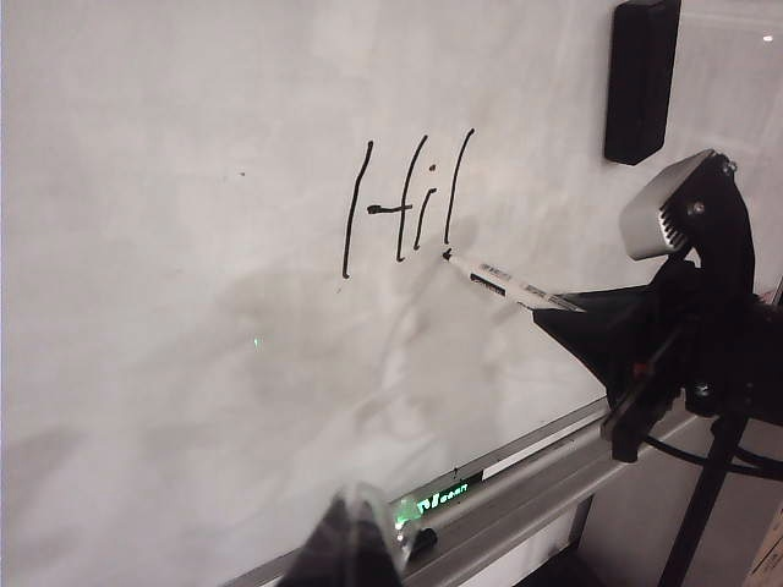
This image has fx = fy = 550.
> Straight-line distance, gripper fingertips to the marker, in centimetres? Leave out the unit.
28.7
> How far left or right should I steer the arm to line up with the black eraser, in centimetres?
18.6 right
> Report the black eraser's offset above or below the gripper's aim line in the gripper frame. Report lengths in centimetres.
1.7 up
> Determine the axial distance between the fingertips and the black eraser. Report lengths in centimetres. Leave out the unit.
38.2
